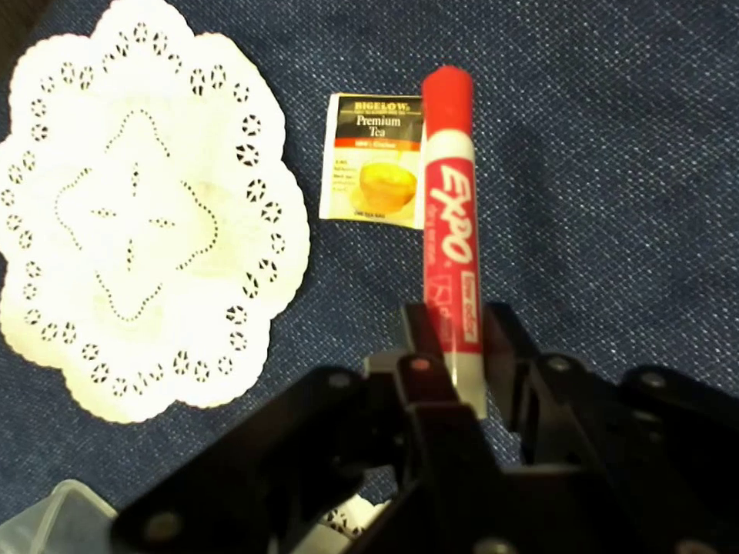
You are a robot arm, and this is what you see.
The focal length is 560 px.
<question>Compute the depth of the blue tablecloth at pixel x=640, y=185 in camera coordinates. Answer in a sentence.</question>
<answer>From where the picture was taken, the blue tablecloth at pixel x=640, y=185 is about 24 cm away.</answer>
<question>Which is the far one, the surface at x=159, y=397 or the red Expo marker at pixel x=452, y=224? Answer in a sentence.</question>
<answer>Of the pair the surface at x=159, y=397 and the red Expo marker at pixel x=452, y=224, the one farther out is the surface at x=159, y=397.</answer>
<question>how much further is the surface at x=86, y=504 than the Bigelow tea packet at pixel x=372, y=162 from the cam
Answer in a sentence.</question>
<answer>From the viewpoint, the surface at x=86, y=504 is farther than the Bigelow tea packet at pixel x=372, y=162 by approximately 8 cm.</answer>
<question>Does the surface at x=71, y=432 appear deeper in the image than the surface at x=466, y=447? True or false?</question>
<answer>True</answer>
<question>Estimate depth: the surface at x=8, y=262. Answer in a sentence.</question>
<answer>Seen from the camera, the surface at x=8, y=262 lies at a depth of 37 cm.</answer>
<question>Which has the larger depth value, the surface at x=15, y=298 or the surface at x=252, y=238? Answer in a sentence.</question>
<answer>Comparing how far the surface at x=15, y=298 and the surface at x=252, y=238 are from the camera, the farther is the surface at x=15, y=298.</answer>
